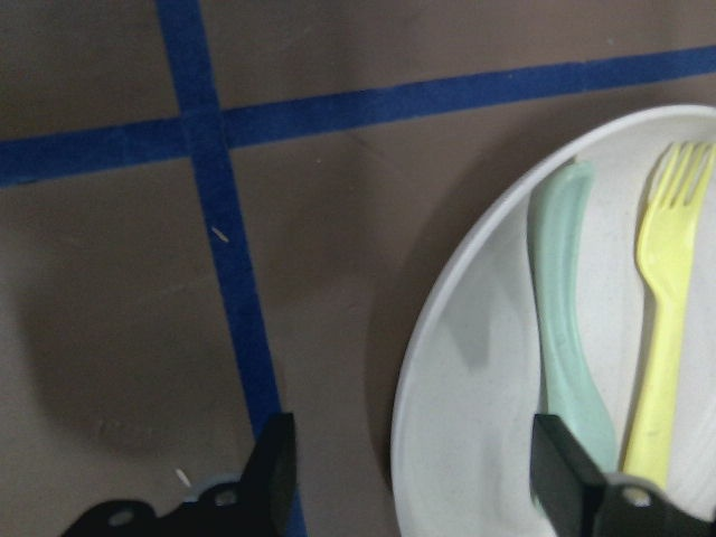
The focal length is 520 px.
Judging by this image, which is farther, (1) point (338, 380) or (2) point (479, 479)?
(2) point (479, 479)

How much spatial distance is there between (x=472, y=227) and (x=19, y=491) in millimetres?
154

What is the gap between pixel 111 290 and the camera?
136mm

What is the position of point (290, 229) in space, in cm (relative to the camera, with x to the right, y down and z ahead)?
(-2.1, -1.2, 15.2)

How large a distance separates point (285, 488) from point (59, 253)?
83 mm

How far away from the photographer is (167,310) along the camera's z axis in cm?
14.3

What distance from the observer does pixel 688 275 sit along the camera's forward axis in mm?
199

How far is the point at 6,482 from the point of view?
5.40 inches

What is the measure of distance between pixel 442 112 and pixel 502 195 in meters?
0.035

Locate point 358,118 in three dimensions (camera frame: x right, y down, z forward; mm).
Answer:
(-1, -45, 152)

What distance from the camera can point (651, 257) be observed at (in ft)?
0.637

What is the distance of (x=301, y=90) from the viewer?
0.472ft

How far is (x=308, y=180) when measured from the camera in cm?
15.1

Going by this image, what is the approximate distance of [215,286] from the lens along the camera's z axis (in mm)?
147

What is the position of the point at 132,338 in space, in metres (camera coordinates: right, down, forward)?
(-0.062, 0.019, 0.142)

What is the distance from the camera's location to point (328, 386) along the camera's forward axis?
0.555ft

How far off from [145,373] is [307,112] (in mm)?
86

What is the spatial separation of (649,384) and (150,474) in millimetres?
188

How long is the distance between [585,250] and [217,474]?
5.75 inches

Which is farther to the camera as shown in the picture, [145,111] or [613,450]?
[613,450]

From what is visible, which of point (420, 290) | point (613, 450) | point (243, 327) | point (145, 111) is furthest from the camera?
point (613, 450)

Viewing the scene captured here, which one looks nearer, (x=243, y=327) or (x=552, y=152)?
(x=243, y=327)

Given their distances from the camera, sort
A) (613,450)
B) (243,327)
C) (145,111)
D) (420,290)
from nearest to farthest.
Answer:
(145,111)
(243,327)
(420,290)
(613,450)
